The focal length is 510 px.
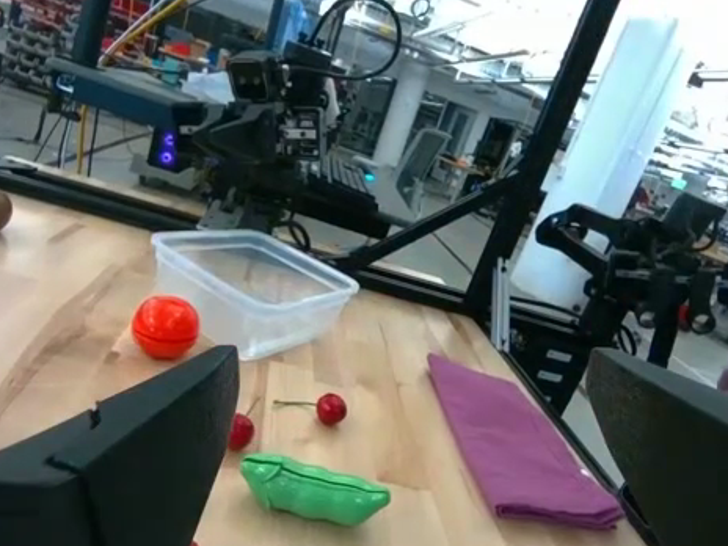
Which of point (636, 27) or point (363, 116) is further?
point (363, 116)

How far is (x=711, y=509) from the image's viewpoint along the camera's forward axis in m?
0.073

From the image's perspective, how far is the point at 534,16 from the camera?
164.62 inches

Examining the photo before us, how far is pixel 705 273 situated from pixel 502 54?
4.068 metres

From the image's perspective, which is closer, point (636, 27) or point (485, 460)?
point (485, 460)

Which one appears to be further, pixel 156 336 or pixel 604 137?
pixel 604 137

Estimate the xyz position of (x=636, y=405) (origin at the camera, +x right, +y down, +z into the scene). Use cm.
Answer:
(4.9, 2.4, 9.0)

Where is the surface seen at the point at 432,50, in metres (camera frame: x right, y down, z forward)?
(0.578, -1.881, 4.311)

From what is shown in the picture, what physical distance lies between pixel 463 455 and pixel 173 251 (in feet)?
1.104

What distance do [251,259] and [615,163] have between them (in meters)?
3.652

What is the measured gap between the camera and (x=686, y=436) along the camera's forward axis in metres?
0.077

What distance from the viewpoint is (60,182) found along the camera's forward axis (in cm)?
72.1

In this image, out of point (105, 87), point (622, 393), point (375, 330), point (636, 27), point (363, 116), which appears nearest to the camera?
point (622, 393)

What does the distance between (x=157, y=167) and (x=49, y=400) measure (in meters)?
3.321

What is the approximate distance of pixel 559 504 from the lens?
40.9cm

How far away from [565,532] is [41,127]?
419.1cm

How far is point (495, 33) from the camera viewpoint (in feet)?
13.940

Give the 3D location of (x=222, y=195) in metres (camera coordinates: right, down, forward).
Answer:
(-0.218, -0.119, 0.784)

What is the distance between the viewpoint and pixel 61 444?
6.3cm

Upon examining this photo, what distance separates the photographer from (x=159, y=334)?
0.411m

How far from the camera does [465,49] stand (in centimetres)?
430.9

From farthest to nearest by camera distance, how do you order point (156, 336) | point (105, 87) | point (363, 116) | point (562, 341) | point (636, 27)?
point (363, 116)
point (636, 27)
point (105, 87)
point (562, 341)
point (156, 336)

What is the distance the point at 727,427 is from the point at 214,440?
0.269 ft
